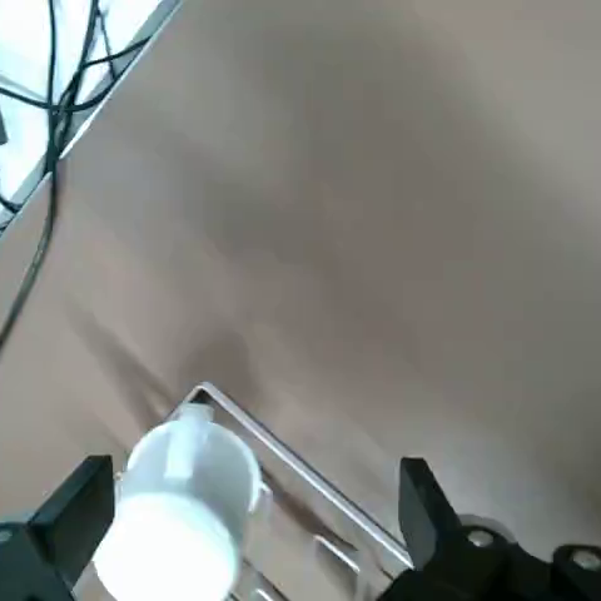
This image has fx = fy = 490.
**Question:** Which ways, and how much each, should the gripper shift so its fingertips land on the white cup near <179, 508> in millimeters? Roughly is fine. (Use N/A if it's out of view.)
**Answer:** left by 39, down by 44, forward by 49

